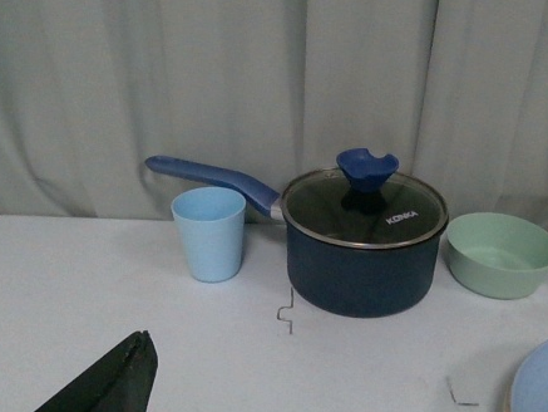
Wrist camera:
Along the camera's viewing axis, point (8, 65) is 55.5 cm out.
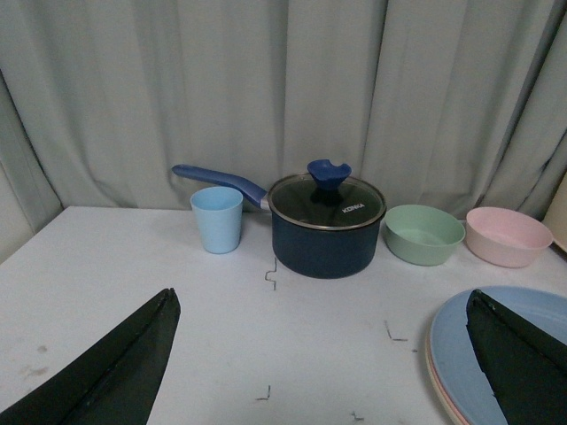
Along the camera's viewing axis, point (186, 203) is 63.5 cm out.
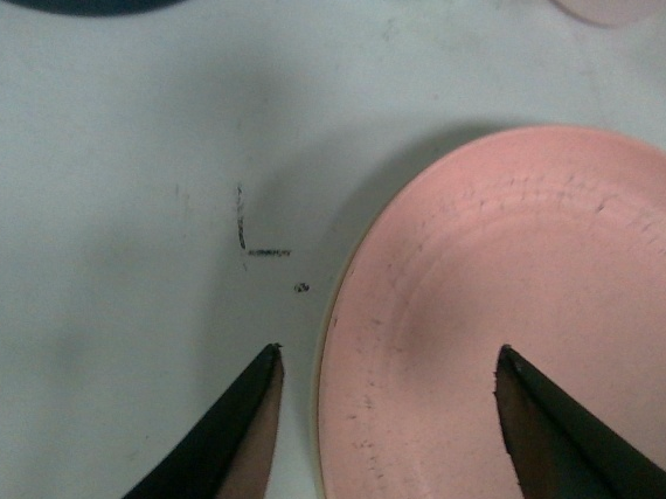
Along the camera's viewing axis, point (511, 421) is 9.2 cm out.
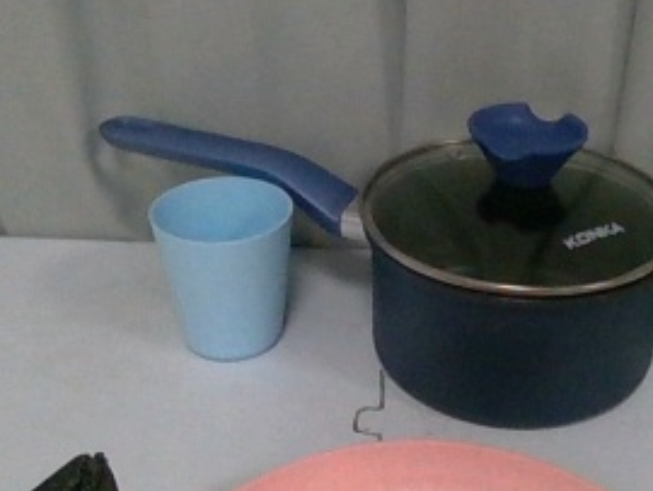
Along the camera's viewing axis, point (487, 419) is 49.5 cm out.
